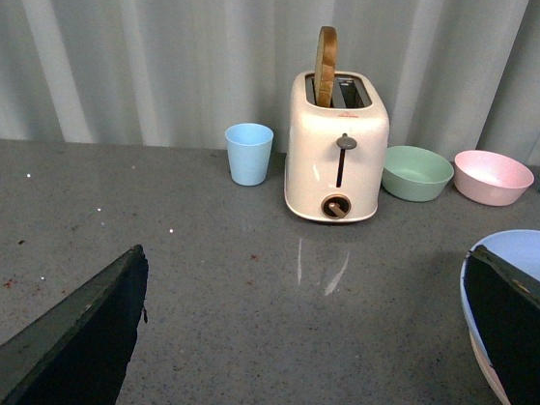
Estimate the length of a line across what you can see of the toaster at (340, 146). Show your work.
Actual span ≈ 12.7 cm
Edge pixels: (289, 142), (385, 150)
Span in the image = √((385 - 289)² + (150 - 142)²) = 96 px
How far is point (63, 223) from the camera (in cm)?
55.1
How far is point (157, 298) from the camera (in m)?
0.441
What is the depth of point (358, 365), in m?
0.377
